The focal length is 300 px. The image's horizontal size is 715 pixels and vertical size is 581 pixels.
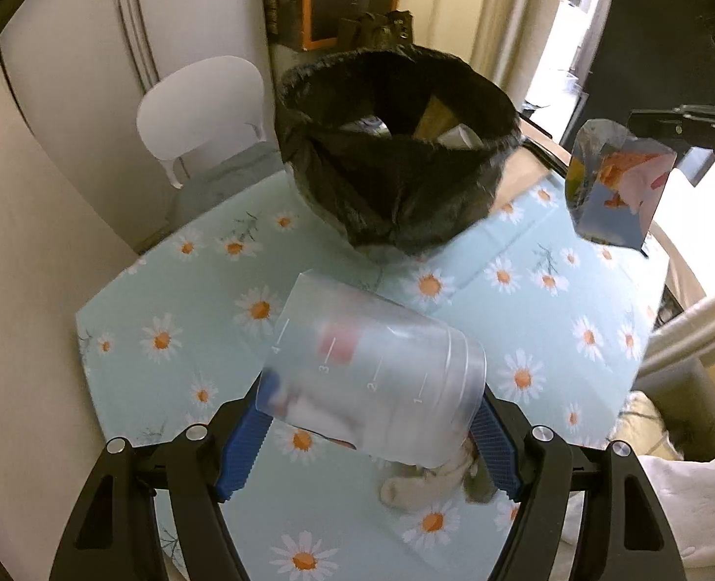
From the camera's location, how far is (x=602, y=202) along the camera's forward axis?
0.500ft

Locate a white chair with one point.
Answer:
(202, 114)

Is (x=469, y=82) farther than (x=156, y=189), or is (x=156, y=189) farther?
(x=156, y=189)

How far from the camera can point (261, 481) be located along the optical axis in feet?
0.793

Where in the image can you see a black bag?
(398, 158)

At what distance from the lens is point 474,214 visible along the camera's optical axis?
0.253 meters

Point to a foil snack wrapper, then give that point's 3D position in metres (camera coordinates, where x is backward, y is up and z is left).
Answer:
(614, 188), at (-0.141, 0.071, -0.174)

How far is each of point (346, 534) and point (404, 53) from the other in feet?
1.756

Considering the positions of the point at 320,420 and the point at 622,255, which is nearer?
the point at 320,420

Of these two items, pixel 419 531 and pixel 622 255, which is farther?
pixel 622 255

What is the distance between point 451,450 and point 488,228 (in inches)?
14.51

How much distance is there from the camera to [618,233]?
6.36 inches

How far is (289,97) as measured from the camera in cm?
26.0

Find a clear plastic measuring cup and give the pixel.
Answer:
(374, 369)

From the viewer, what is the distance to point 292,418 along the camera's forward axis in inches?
3.52

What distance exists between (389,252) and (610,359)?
347mm

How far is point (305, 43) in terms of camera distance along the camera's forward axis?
0.794 m

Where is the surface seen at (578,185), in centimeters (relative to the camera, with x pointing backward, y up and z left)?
(-16.8, 7.8, -16.1)

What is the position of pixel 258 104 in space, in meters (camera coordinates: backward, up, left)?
(-0.811, 0.606, 0.327)

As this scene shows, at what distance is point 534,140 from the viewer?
50.2 centimetres

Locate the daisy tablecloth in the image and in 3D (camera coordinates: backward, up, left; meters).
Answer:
[183,320], at (-0.318, -0.035, 0.209)

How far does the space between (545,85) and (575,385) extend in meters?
3.049
